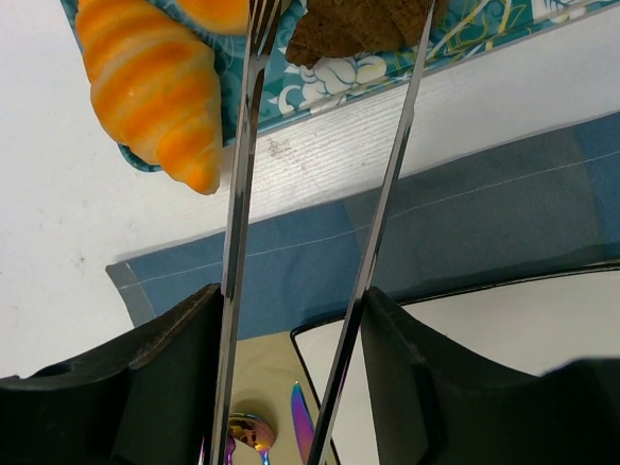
[request] Report the depth value at the dark brown bread seen at <361, 12>. Measure in meters.
[reply] 0.204 m.
[request] Please tell me the depth of the orange striped croissant seen at <154, 80> as seen from the camera. Measure in meters.
[reply] 0.227 m.
[request] What's farther from the viewpoint: the point at <580, 214> or the point at <361, 312>?
[reply] The point at <580, 214>.
[request] the depth at the point at <228, 140>? Measure in meters.
[reply] 0.268 m.
[request] What's the camera's distance to the point at <498, 3>? Measure in meters.
[reply] 0.225 m.
